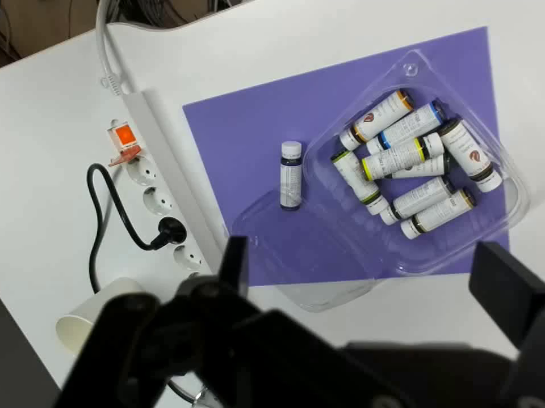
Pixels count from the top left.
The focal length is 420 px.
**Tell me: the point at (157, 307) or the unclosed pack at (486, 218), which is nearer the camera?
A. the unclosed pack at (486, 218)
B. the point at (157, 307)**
B.

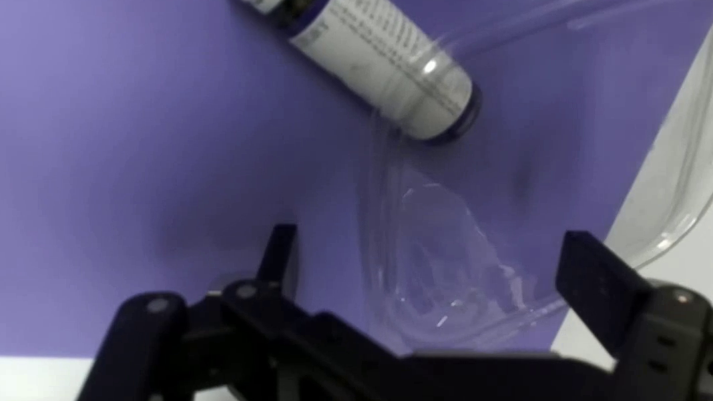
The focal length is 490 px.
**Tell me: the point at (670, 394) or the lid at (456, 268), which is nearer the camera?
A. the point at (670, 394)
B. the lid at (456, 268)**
A.

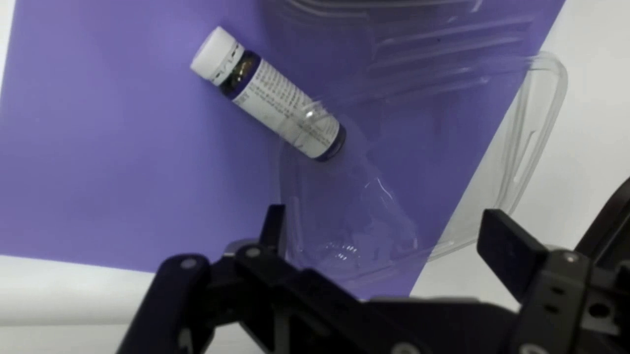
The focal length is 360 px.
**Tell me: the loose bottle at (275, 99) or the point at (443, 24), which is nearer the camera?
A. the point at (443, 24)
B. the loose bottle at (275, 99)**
B.

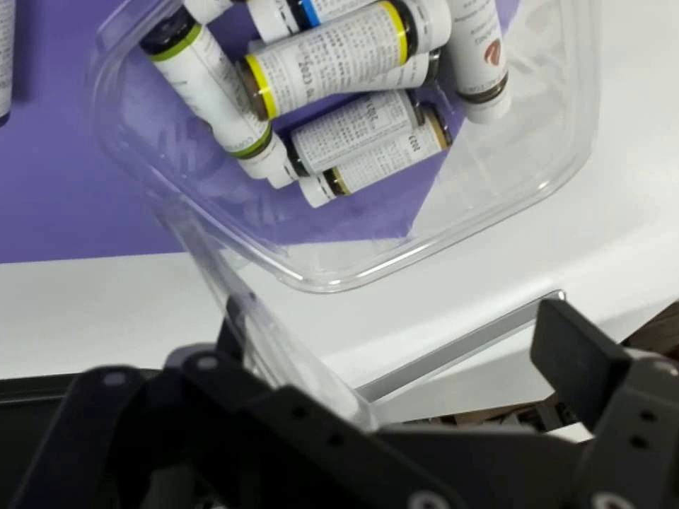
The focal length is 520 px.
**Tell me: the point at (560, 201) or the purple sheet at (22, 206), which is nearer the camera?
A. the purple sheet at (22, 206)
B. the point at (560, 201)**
A.

